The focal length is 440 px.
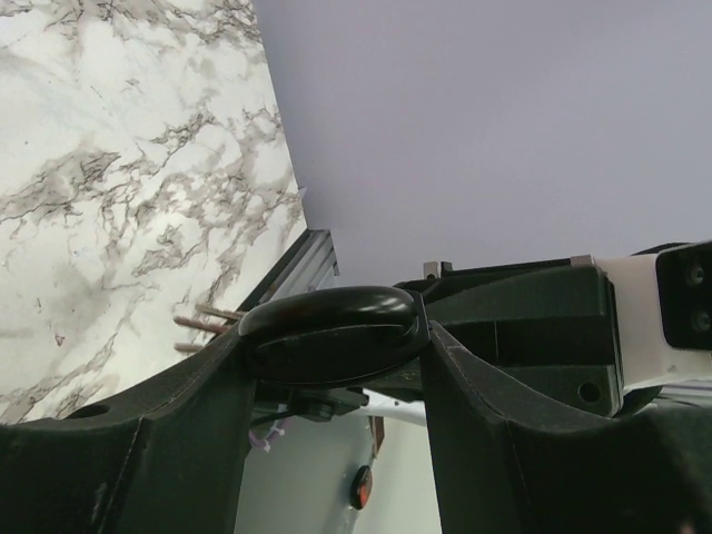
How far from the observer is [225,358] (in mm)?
106

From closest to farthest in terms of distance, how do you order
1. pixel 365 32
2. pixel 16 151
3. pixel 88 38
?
1. pixel 16 151
2. pixel 88 38
3. pixel 365 32

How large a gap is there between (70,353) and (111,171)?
0.477ft

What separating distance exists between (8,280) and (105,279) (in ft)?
0.235

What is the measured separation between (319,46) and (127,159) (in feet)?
1.120

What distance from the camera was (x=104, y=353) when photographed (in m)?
0.344

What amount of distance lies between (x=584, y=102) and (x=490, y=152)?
0.127m

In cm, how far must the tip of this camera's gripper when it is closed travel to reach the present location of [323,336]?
2.6

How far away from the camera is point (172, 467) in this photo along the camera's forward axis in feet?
0.254

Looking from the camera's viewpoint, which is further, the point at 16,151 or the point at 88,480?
the point at 16,151

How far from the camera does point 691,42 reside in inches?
18.83

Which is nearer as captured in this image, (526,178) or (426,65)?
(426,65)

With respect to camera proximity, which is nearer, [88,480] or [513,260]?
[88,480]

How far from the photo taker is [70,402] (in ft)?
1.040

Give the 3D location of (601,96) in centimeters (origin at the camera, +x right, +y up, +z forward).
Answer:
(29.7, 21.6, 52.8)

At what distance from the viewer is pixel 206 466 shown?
0.306 ft

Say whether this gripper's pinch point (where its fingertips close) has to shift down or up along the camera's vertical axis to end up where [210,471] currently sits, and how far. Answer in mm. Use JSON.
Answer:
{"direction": "down", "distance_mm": 25}

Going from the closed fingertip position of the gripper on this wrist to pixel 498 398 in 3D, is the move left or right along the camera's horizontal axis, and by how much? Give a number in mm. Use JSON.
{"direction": "right", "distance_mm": 32}

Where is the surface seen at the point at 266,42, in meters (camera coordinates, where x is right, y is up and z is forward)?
(-0.129, 0.319, 0.602)

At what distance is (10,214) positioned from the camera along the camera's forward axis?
27.8 centimetres

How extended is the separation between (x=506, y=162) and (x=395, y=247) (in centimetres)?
22.2

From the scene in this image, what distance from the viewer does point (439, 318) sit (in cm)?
18.6

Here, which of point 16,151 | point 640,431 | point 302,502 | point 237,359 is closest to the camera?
point 640,431

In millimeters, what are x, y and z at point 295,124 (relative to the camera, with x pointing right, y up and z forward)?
(-96, 224, 658)

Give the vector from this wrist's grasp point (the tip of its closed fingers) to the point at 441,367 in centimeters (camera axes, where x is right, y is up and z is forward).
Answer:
(2.6, -0.4, -4.4)

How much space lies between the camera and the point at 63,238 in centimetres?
31.2

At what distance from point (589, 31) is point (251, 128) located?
16.38 inches
